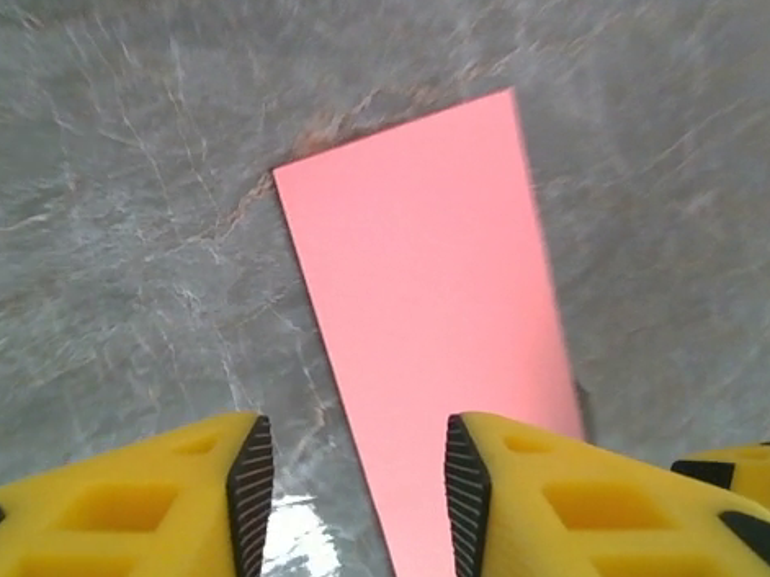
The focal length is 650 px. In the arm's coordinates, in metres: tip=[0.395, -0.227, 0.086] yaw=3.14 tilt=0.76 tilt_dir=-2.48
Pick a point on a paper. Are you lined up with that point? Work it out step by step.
Paper: pixel (414, 226)
Going straight down, the gripper lands at: (169, 345)
Gap right in the image ≈ 0.078 m
Gap up in the image ≈ 0.026 m
Image right, in the arm's axes = (cos(yaw), sin(yaw)) = (cos(3.14), sin(3.14)) = (-1.000, 0.002)
Image up, in the arm's axes = (-sin(yaw), cos(yaw)) = (-0.002, -1.000)
Move = gap right · image right + gap up · image up = 0.078 · (-1.000, 0.002) + 0.026 · (-0.002, -1.000) = (-0.078, -0.026) m
Target = tip + move = (0.395, -0.227) + (-0.078, -0.026) = (0.317, -0.253) m
Length of the move = √((-0.078)² + (-0.026)²) = 0.082 m
Lined up (within 0.02 m)? 0.082 ≥ 0.02, so no
